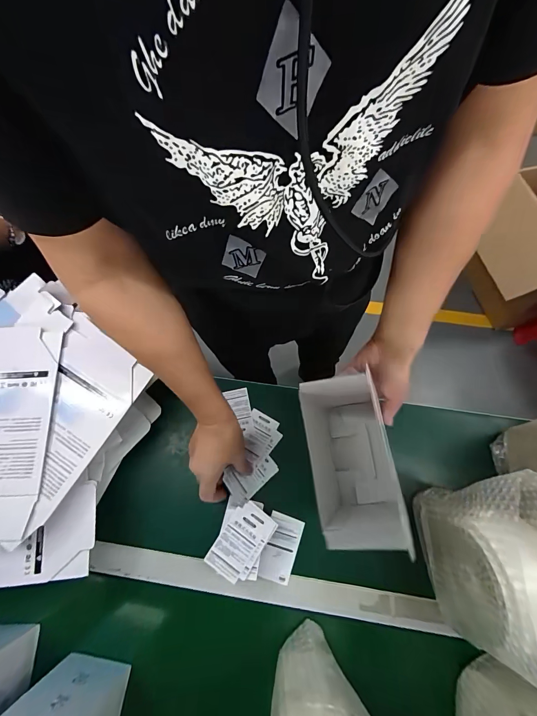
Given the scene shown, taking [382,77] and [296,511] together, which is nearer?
[382,77]

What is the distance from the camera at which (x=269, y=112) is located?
0.171 m

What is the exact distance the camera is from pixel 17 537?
41.8 centimetres

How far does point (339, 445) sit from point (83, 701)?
46.5 centimetres

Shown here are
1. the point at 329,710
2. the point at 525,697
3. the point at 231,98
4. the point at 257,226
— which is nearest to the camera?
the point at 231,98

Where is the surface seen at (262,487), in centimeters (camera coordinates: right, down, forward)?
(-0.9, 21.7, 52.3)

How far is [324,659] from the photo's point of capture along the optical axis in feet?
1.319

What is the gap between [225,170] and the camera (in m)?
0.186

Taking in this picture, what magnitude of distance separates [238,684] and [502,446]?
0.577 meters

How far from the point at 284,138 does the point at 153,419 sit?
0.476 m

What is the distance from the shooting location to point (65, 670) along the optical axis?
42.2cm

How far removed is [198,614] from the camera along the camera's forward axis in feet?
1.808

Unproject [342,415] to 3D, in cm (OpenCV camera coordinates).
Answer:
(12.6, 9.8, 53.3)

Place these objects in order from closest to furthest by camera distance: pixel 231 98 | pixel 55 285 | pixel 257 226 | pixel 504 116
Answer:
pixel 231 98 → pixel 257 226 → pixel 504 116 → pixel 55 285

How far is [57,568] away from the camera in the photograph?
1.436ft

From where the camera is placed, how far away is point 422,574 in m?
0.481

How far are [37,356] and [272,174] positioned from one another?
46.7 cm

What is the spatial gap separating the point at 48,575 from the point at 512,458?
725mm

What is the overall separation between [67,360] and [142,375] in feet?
0.392

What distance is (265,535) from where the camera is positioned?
0.465 m

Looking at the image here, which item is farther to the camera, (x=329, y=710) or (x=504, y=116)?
(x=329, y=710)

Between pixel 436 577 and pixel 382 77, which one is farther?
pixel 436 577

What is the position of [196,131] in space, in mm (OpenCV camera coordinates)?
(-39, -122, 168)
